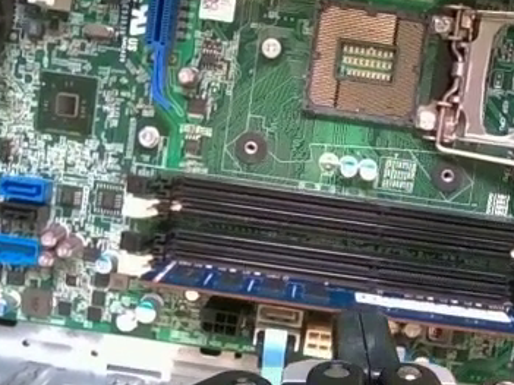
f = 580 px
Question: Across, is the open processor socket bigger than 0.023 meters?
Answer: Yes.

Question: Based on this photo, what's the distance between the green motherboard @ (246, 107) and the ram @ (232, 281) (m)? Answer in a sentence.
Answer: Taking depth into account, the green motherboard and the ram are 0.065 meters apart.

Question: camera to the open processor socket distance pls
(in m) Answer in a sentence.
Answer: Relative to the camera, the open processor socket sits at a depth of 0.217 meters.

